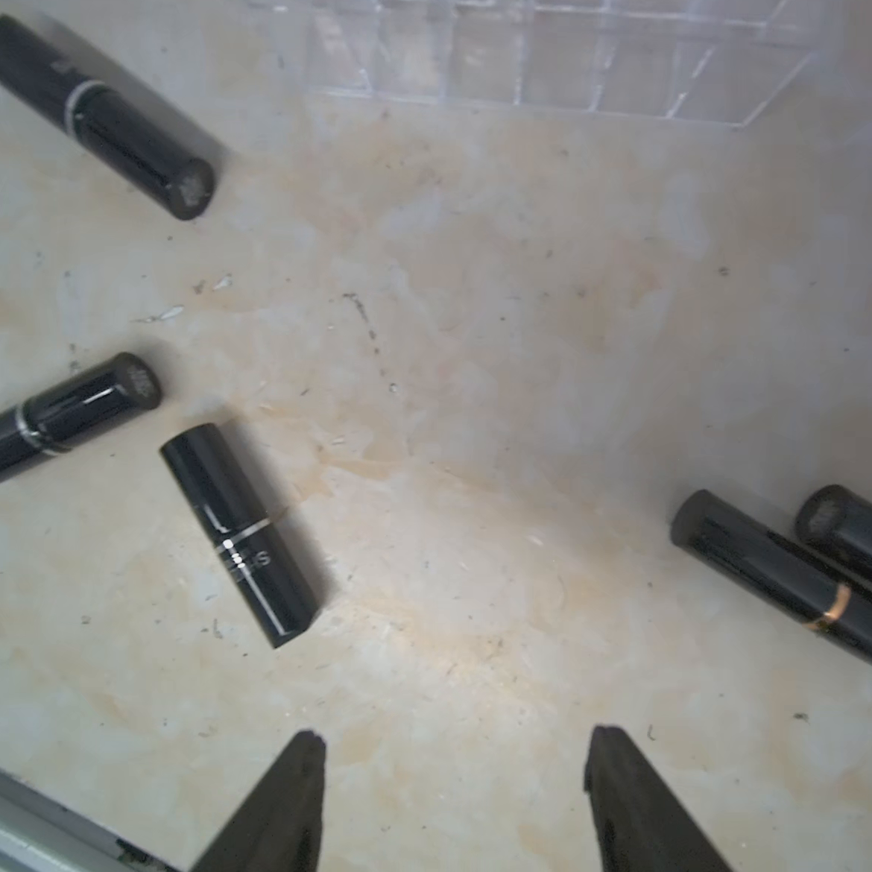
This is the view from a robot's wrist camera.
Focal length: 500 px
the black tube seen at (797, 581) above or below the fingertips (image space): above
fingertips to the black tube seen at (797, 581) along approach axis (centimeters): 5.9
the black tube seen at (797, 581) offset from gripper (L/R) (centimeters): 10.4 right
